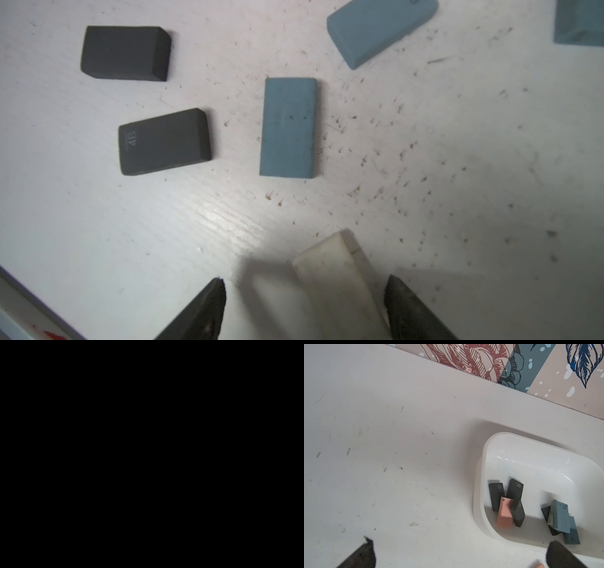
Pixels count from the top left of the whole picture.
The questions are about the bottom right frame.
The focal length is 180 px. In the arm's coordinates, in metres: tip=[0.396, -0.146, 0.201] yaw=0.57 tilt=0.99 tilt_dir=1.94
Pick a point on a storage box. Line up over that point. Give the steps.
Storage box: at (536, 463)
Going straight down, the gripper lands at: (420, 550)
Offset right in the image ≈ 0.214 m
Offset up in the image ≈ 0.143 m
Image right, in the arm's axes = (cos(yaw), sin(yaw)) = (cos(0.57), sin(0.57)) = (0.842, 0.540)
Image up, in the arm's axes = (-sin(yaw), cos(yaw)) = (-0.540, 0.842)
Move = offset right × image right + offset up × image up = 0.214 × (0.842, 0.540) + 0.143 × (-0.540, 0.842) = (0.103, 0.236) m
Target = tip + move = (0.396, -0.146) + (0.103, 0.236) = (0.499, 0.090) m
Distance to move = √(0.103² + 0.236²) = 0.257 m
Lined up to begin with (within 0.02 m)? 0.257 ≥ 0.02, so no
